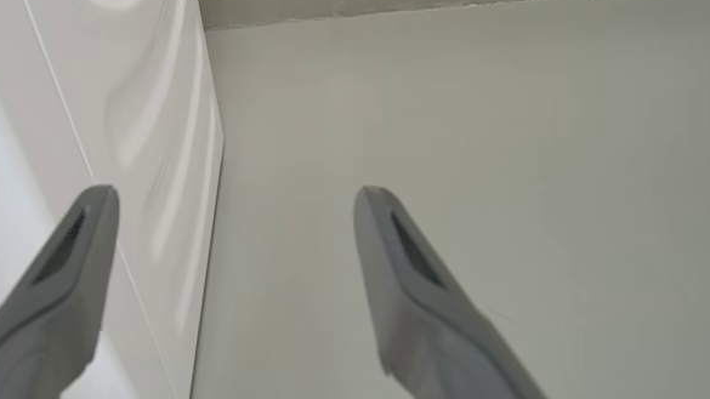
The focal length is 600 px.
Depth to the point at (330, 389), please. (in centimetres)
I'd estimate 54.5 centimetres.
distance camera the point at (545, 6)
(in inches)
Its depth is about 38.1 inches.
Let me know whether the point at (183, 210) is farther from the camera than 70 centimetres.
Nope
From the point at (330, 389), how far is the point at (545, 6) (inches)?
Estimated: 27.6 inches.
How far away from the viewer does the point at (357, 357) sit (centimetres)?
Close to 56.7 centimetres.
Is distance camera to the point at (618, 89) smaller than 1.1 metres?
Yep
